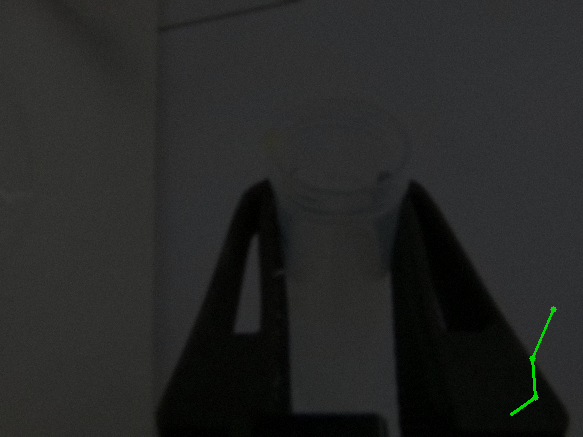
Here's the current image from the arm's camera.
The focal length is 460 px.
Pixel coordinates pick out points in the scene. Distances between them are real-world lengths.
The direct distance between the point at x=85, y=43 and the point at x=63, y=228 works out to 13.6 cm.
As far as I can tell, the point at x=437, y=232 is 14.3 cm from the camera.
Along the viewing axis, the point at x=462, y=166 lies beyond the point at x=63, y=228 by 4.5 cm.
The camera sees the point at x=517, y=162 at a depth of 32.5 cm.
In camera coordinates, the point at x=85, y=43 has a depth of 32.6 cm.
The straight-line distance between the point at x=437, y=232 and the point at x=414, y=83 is 24.2 cm.
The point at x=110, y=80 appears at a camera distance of 34.9 cm.
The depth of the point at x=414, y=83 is 35.4 cm.
